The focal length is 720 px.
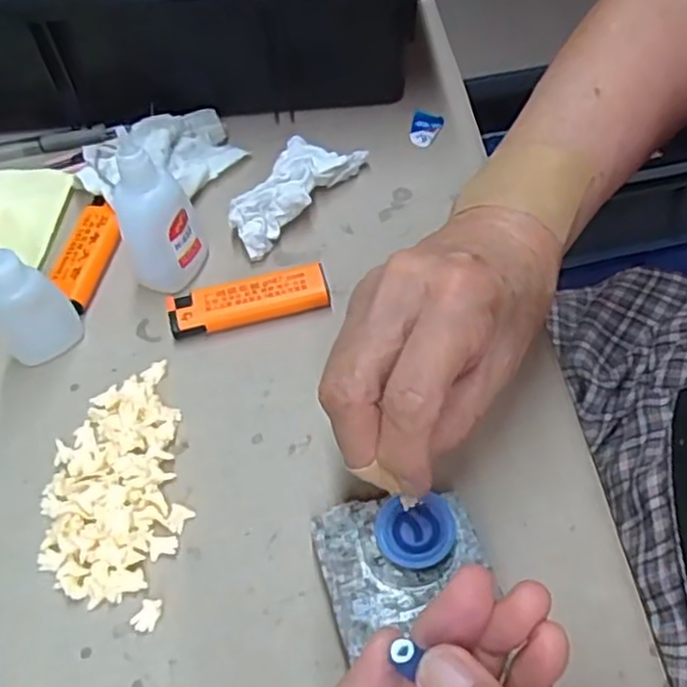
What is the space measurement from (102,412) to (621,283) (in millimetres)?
341

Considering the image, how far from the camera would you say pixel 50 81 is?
438 mm

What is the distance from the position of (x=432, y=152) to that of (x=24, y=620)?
32.5cm

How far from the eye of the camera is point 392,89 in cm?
45.6

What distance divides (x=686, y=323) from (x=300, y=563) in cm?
28.0

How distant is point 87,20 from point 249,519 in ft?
0.933

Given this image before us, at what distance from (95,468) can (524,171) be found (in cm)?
23.1

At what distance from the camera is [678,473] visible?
13.66 inches

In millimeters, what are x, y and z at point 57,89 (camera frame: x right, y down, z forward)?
(-174, -156, 443)

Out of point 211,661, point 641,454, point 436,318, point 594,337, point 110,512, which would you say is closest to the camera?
point 436,318

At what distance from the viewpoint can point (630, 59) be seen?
0.325m

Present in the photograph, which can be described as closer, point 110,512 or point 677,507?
point 110,512

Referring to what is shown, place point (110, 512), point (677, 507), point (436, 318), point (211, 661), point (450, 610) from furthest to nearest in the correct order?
point (677, 507) > point (110, 512) > point (211, 661) > point (436, 318) > point (450, 610)

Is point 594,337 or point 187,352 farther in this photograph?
point 594,337

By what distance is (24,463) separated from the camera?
1.098ft

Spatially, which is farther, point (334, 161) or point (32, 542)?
point (334, 161)

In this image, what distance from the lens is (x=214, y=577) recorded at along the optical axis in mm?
298

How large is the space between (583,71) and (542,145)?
0.050 meters

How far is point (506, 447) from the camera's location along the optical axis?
1.019 feet

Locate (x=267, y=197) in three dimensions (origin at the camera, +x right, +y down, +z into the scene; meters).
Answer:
(-0.041, -0.081, 0.393)

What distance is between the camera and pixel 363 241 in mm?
399

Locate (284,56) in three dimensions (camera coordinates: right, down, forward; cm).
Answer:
(-3.4, -17.2, 42.6)

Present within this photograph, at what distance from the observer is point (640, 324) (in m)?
0.457
